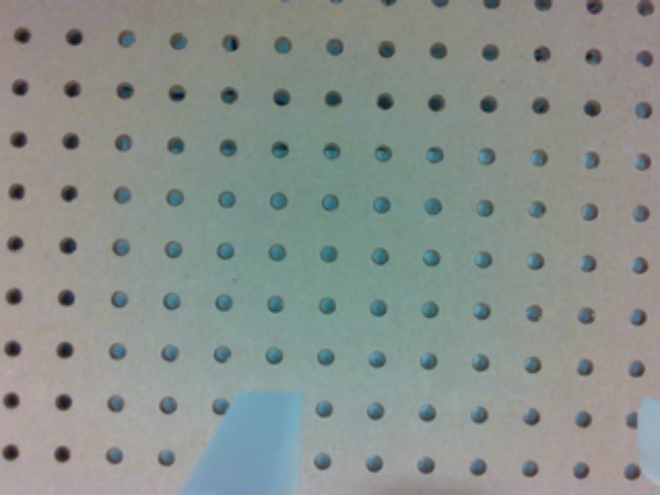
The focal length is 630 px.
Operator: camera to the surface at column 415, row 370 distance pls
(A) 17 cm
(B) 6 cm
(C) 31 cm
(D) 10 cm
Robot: (C) 31 cm
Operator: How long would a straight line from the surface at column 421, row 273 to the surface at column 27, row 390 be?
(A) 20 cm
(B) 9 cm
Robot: (A) 20 cm
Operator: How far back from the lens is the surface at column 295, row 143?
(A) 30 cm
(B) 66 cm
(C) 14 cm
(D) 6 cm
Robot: (A) 30 cm
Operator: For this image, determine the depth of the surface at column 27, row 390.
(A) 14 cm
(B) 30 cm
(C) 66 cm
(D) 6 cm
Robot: (B) 30 cm
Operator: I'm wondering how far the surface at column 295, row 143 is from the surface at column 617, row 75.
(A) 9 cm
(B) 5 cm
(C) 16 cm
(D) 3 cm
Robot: (C) 16 cm
